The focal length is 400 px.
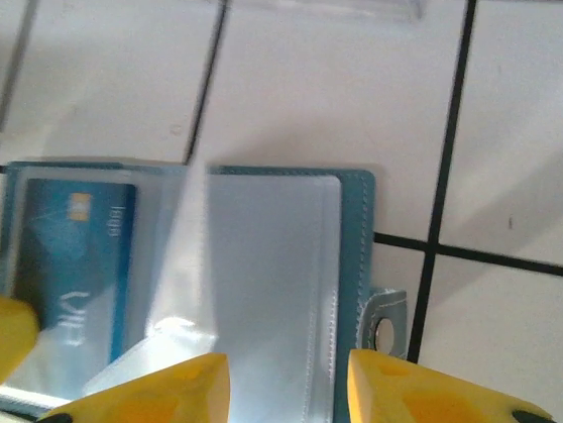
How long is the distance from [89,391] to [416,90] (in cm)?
16.9

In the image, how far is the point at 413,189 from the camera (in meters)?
0.147

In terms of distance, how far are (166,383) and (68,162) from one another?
5.40 inches

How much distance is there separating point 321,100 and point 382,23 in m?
0.039

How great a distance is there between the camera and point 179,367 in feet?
0.264

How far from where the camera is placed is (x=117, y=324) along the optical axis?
149 millimetres

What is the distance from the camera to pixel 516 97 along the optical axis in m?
0.145

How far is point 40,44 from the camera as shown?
0.190 m

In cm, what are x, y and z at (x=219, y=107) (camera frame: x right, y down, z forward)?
(-2.6, -4.3, 16.7)

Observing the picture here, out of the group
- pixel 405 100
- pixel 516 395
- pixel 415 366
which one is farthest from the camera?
pixel 405 100

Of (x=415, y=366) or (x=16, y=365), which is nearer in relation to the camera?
(x=415, y=366)

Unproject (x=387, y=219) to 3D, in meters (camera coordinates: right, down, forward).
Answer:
(0.039, 0.003, 0.146)

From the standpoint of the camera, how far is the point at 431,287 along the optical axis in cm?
14.0

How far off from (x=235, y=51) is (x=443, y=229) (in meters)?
0.110

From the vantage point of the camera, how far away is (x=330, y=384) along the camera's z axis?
0.132 metres

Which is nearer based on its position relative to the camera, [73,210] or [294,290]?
[294,290]

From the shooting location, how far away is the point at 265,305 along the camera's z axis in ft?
0.461
